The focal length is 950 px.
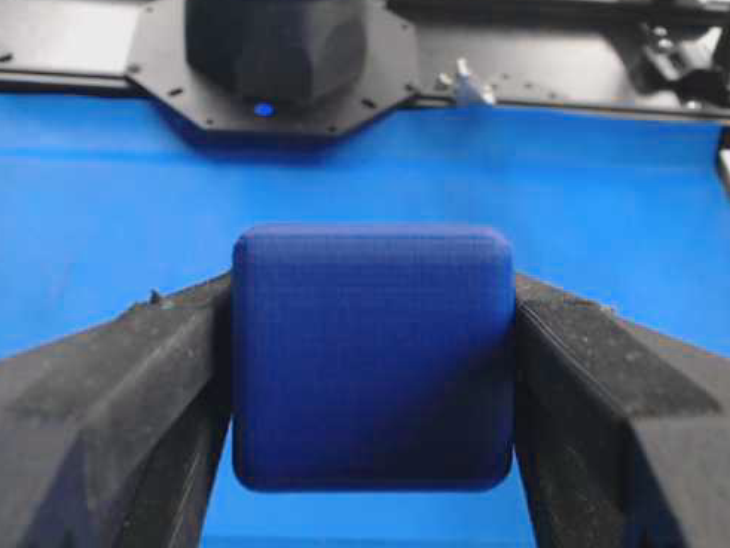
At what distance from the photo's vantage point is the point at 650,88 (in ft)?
2.369

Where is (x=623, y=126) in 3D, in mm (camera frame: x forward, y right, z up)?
(642, 176, 100)

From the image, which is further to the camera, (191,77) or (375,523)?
(191,77)

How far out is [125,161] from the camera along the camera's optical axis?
597 mm

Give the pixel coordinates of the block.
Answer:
(373, 357)

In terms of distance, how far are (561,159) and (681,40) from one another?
20.5cm

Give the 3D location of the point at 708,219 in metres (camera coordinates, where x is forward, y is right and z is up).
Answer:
(0.616, 0.223, 0.036)

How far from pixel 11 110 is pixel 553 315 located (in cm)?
55.9

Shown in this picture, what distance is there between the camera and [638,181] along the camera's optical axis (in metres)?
0.636

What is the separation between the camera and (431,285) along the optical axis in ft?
0.494

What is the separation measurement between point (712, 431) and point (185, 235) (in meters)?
0.488

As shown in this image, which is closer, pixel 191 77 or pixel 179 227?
pixel 179 227

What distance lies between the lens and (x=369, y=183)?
0.606m

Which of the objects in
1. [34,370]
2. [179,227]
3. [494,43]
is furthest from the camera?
[494,43]

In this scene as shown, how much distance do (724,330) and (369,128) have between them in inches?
10.03

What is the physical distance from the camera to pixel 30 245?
540mm

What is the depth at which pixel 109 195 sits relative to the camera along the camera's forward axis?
22.60 inches

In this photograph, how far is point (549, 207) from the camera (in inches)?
23.95
